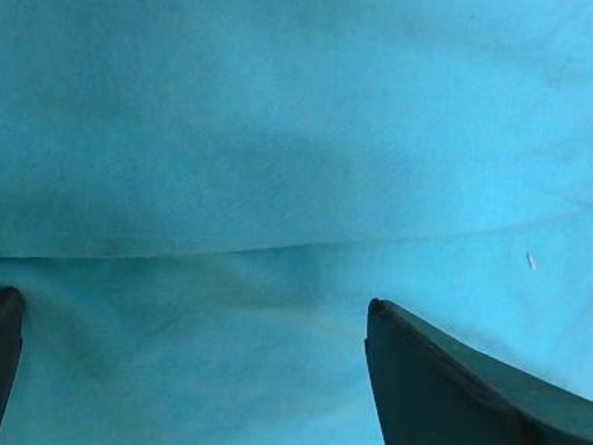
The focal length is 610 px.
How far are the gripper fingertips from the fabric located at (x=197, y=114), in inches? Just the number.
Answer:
2.0
